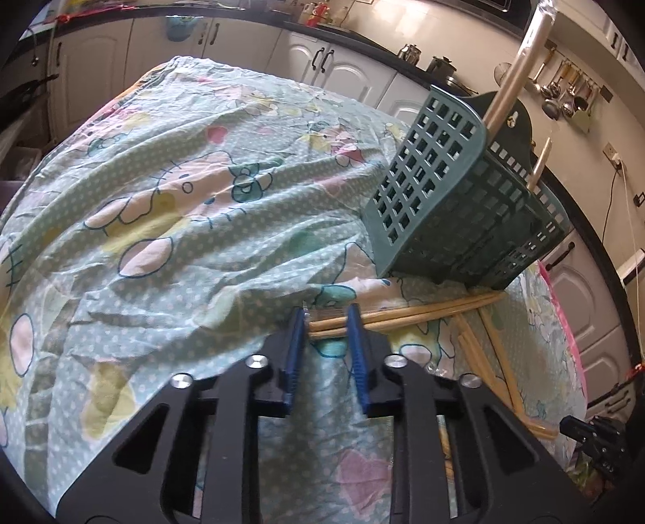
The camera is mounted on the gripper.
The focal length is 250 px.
please estimate depth for point (x=343, y=327)
Roughly is fine.

13 centimetres from the camera.

If you measured from the camera, would point (x=263, y=151) or the basket seen at (x=440, y=194) be closer?

The basket seen at (x=440, y=194), it seems.

Looking at this photo, what's the depth of point (x=507, y=302)? Roughly is fine.

Looks like 22 centimetres.

In the actual world, point (x=496, y=224) is how far from the basket seen at (x=440, y=194)? Roughly is fine.

It comes to 6 centimetres.

So how far away from us is point (x=532, y=316) in this picture? Roughly is fine.

Its depth is about 23 centimetres.

For this image, is point (x=388, y=347) less than 19 centimetres away from the camera? Yes or no?

Yes

Point (x=369, y=100) is it farther from camera than point (x=496, y=224)? Yes or no?

Yes

